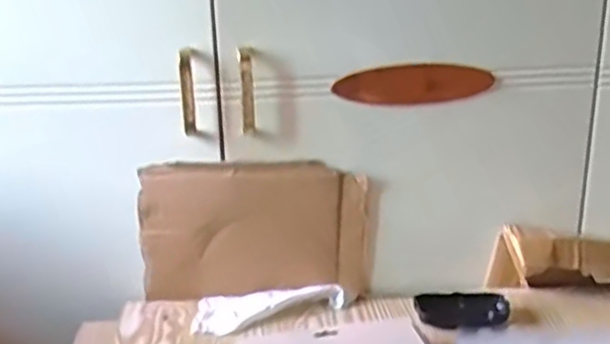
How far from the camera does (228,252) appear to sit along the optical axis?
0.852 metres

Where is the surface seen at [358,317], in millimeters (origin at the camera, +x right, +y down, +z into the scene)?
(65, 178, 829)

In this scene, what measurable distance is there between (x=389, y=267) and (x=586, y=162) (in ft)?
0.980

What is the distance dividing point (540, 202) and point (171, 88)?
50.8 centimetres

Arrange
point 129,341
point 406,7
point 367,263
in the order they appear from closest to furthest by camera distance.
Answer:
point 129,341, point 367,263, point 406,7

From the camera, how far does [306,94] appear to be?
0.815 meters

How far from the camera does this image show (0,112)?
861mm

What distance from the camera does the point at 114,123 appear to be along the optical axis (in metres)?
0.868

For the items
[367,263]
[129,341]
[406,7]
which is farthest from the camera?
[406,7]

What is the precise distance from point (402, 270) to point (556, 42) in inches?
14.77

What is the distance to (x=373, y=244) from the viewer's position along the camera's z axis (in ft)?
2.885

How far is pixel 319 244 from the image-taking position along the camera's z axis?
33.38 inches

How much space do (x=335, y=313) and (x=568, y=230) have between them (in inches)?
13.49

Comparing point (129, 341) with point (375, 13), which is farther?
point (375, 13)

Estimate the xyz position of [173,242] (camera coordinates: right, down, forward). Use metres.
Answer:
(-0.165, 0.089, 0.851)

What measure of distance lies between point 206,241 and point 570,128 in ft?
1.602

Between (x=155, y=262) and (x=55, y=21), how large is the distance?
1.061ft

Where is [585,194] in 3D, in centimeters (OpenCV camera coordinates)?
(38.2, 3.0, 91.4)

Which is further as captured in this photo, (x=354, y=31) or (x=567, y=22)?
(x=354, y=31)

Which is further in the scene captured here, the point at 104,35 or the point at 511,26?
the point at 511,26

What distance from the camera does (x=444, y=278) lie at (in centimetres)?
90.8

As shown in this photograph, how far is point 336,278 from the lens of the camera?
33.97 inches

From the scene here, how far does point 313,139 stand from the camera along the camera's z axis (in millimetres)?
836
